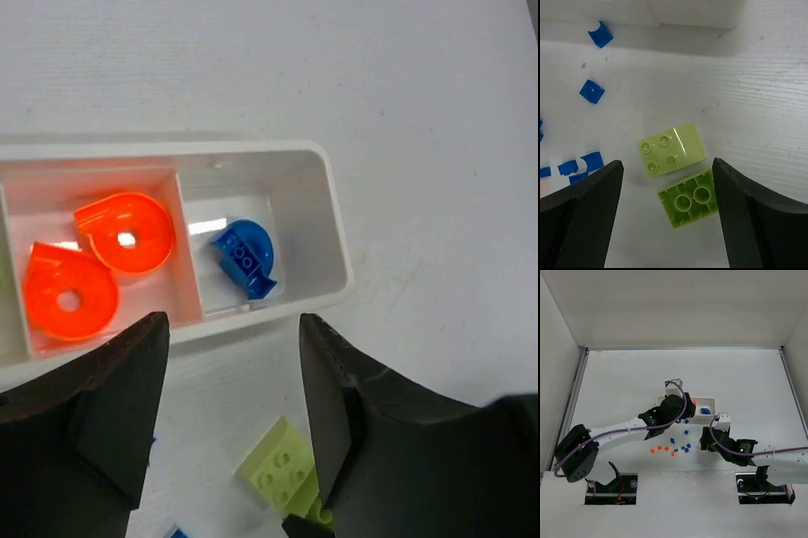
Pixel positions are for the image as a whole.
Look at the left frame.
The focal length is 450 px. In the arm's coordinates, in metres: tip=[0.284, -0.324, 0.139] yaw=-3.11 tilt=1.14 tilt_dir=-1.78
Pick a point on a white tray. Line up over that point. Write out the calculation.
White tray: at (336, 236)
Where the gripper would land: (177, 333)
Offset right in the picture ≈ 0.098 m
Offset up in the picture ≈ 0.060 m
Picture right, in the arm's axes = (cos(yaw), sin(yaw)) = (cos(-3.11), sin(-3.11)) = (-1.000, -0.032)
Picture up, in the arm's axes = (-sin(yaw), cos(yaw)) = (0.032, -1.000)
Move = offset right · picture right + offset up · picture up = 0.098 · (-1.000, -0.032) + 0.060 · (0.032, -1.000) = (-0.096, -0.063) m
New position = tip + move = (0.284, -0.324) + (-0.096, -0.063) = (0.188, -0.387) m
Length of the move = √((-0.096)² + (-0.063)²) = 0.115 m
Lined up before moving (within 0.02 m)? 0.115 ≥ 0.02, so no
